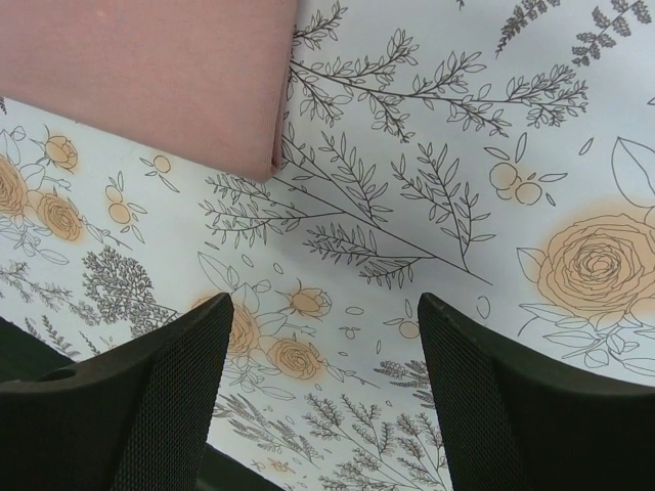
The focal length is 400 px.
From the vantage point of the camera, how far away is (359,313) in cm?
18.2

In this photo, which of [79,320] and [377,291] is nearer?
[377,291]

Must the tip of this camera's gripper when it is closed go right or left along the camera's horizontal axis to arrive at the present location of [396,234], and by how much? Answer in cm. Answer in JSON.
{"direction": "right", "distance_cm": 2.8}

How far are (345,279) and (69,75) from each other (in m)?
0.148

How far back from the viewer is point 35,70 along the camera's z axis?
0.573 feet

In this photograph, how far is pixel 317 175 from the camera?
0.158 metres

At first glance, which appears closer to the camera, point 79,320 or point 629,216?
point 629,216

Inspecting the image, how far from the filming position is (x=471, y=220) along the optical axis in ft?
0.483

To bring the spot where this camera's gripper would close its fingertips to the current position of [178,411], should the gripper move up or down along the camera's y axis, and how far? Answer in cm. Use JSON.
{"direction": "down", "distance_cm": 2.0}

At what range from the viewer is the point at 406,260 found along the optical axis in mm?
163

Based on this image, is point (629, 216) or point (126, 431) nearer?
point (126, 431)

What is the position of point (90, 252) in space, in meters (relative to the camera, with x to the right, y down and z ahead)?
(-0.130, 0.001, 0.218)

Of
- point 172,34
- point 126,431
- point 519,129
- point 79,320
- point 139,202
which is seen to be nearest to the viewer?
point 126,431

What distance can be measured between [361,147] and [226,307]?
7.5 centimetres

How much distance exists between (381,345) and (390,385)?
0.081 ft

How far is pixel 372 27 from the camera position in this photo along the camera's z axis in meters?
0.129

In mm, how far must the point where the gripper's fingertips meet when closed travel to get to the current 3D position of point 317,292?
34

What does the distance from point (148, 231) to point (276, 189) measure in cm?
7.6

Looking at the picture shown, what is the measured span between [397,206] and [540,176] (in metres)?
0.050

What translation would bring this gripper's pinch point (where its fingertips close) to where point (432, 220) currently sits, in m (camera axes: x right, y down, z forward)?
(0.041, -0.030, 0.002)

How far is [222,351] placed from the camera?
13.5 centimetres

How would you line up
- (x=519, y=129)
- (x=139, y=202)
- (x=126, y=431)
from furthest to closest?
(x=139, y=202)
(x=519, y=129)
(x=126, y=431)

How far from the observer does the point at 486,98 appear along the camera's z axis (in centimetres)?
12.8

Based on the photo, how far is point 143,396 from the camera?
79 mm

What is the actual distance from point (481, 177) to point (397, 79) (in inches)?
1.74

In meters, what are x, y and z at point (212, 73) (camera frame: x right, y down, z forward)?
(-0.044, -0.067, 0.151)

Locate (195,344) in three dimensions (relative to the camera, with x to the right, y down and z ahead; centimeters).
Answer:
(-3.6, 2.6, 10.9)
